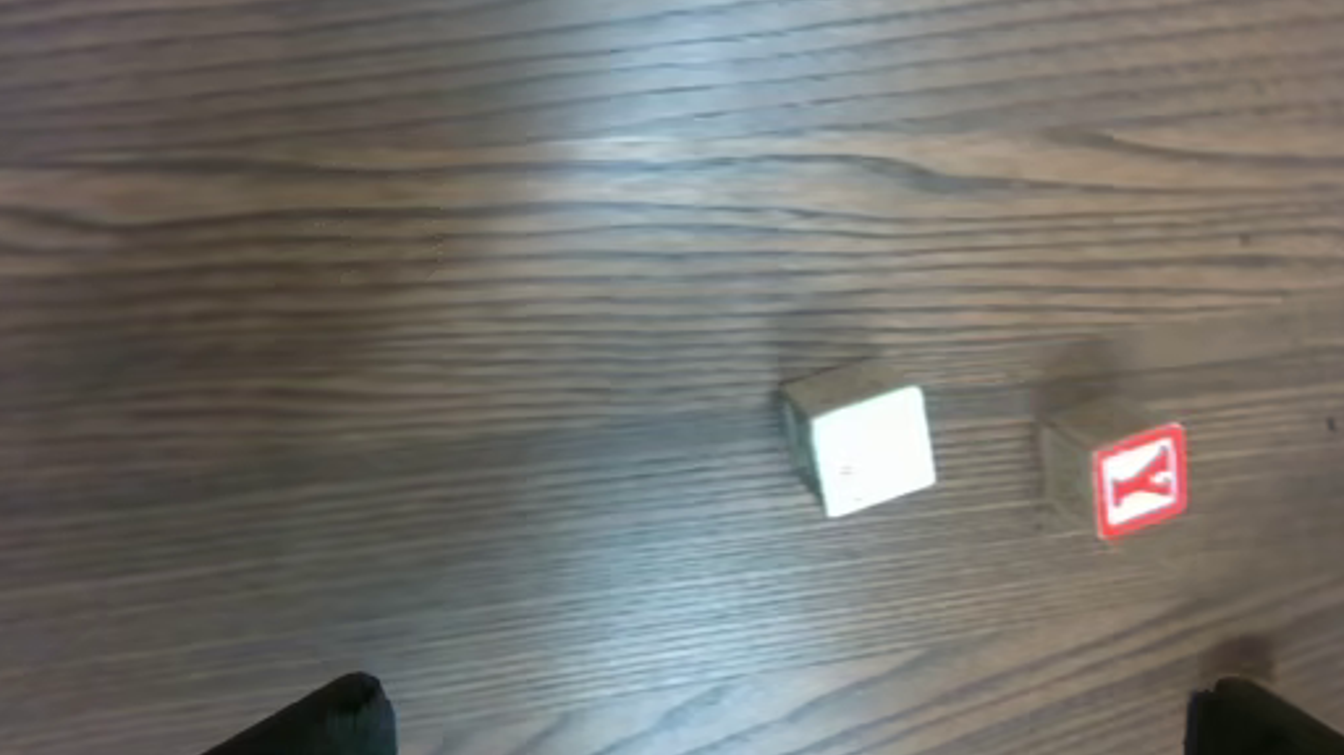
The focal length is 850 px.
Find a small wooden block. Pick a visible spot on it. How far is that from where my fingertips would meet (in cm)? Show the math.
Where the fingertips would meet: pixel (773, 723), depth ≈ 9.5 cm
Small wooden block: pixel (1112, 454), depth ≈ 24.0 cm
Forward = object depth − fingertip depth = 24.0 − 9.5 = 14.5 cm
Right of the fingertips ≈ 9.4 cm
Down from the fingertips ≈ -2.4 cm
Total distance = √(forward² + right² + down²) = √(14.5² + 9.4² + (-2.4)²) = 17.4 cm
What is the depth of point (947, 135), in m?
0.231
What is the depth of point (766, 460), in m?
0.247
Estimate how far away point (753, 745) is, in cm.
27.9
